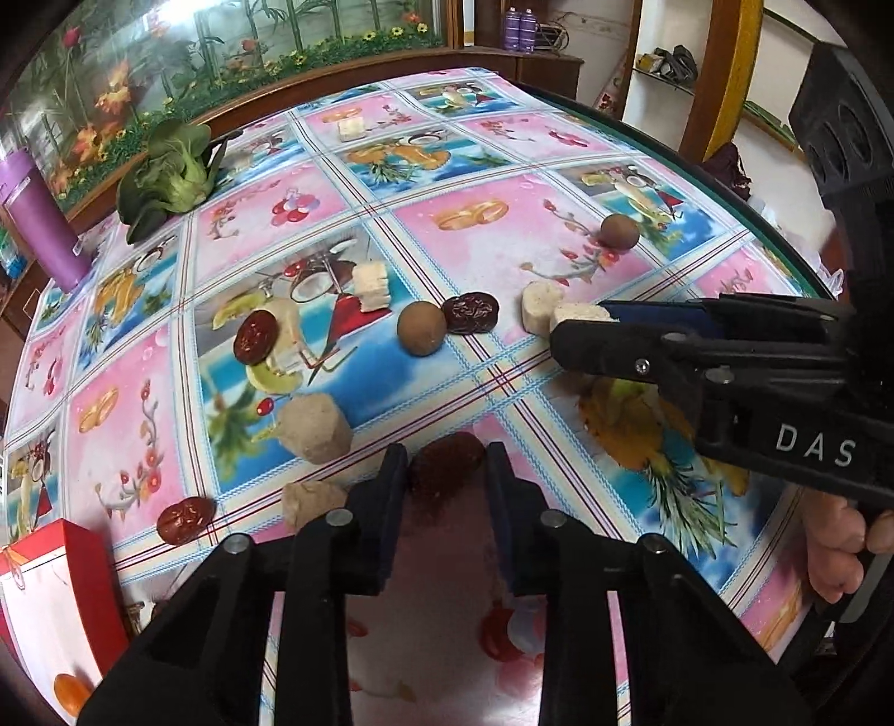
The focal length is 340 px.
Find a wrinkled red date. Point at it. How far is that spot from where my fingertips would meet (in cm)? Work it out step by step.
Where the fingertips would meet: pixel (442, 458), depth: about 13.1 cm
Wrinkled red date: pixel (470, 313), depth: about 14.8 cm
Forward = object depth - fingertip depth = 14.8 - 13.1 = 1.7 cm
Right of the fingertips: about 1.2 cm
Down from the fingertips: about -5.9 cm
Distance = sqrt(forward^2 + right^2 + down^2) = sqrt(1.7^2 + 1.2^2 + (-5.9)^2) = 6.3 cm
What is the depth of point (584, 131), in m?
0.317
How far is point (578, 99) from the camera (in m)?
1.152
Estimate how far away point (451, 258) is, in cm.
18.8
